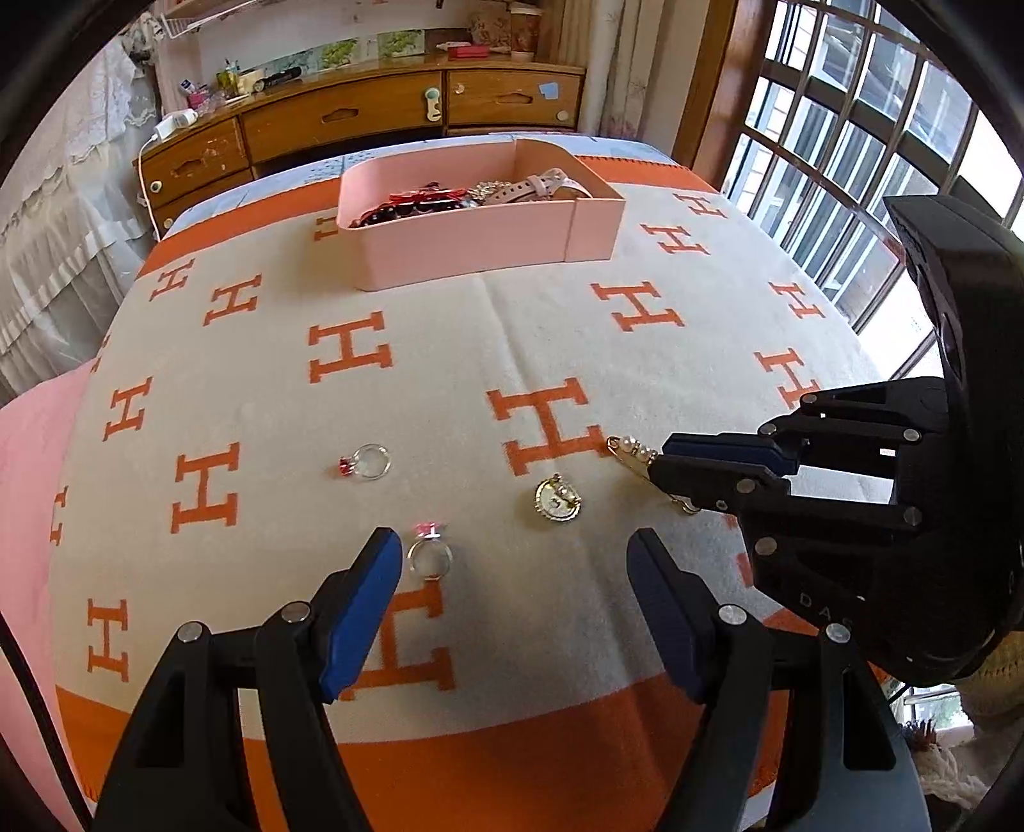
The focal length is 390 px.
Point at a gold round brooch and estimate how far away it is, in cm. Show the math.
Pixel: (557, 498)
Edge pixels: (539, 484), (575, 518)
Size in pixels = √((575 − 539)² + (518 − 484)²) = 50 px
Physical size ≈ 2.0 cm
Distance from the camera = focal length × physical size ÷ size in pixels = 390 × 2.0 ÷ 50 = 15.6 cm
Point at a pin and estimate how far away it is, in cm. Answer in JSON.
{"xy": [631, 448], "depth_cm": 17.3}
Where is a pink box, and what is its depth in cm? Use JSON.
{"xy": [487, 240], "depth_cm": 21.6}
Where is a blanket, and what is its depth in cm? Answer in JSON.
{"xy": [448, 358], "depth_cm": 19.7}
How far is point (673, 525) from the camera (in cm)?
15.7
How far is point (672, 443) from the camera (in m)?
0.16
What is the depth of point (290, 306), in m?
0.21
